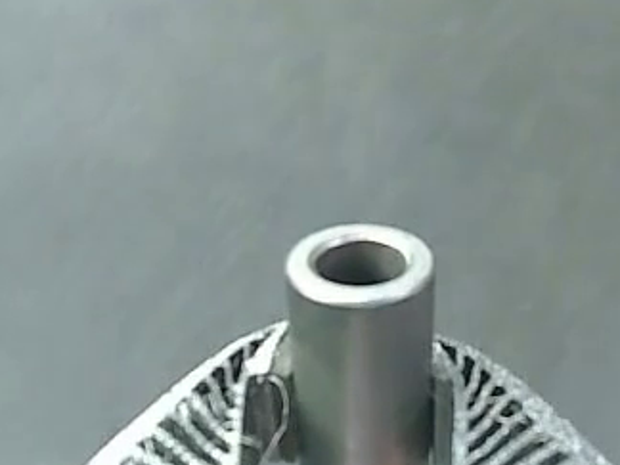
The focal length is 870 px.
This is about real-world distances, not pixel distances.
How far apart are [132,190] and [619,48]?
6.56 inches

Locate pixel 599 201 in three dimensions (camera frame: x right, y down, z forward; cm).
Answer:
(8.6, -0.9, 25.1)

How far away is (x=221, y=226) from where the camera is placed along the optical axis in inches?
9.19

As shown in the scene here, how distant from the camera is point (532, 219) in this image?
24.5cm

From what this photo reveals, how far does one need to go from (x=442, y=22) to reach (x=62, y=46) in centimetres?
11.9

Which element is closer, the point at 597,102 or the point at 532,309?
the point at 532,309

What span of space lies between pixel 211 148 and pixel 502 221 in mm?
85

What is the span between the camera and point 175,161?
0.798 ft

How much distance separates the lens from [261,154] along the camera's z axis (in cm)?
24.7

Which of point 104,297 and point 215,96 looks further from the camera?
point 215,96

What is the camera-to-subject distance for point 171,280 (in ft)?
0.735

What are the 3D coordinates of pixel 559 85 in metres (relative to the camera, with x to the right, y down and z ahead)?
(0.080, -0.047, 0.273)

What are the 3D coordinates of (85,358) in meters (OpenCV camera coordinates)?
(-0.053, 0.030, 0.212)

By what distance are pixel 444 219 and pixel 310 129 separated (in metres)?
0.048

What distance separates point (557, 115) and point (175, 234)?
0.406 feet

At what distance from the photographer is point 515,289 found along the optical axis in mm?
232

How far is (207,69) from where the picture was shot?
0.261 m

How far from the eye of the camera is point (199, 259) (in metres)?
0.228

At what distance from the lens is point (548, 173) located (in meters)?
0.254
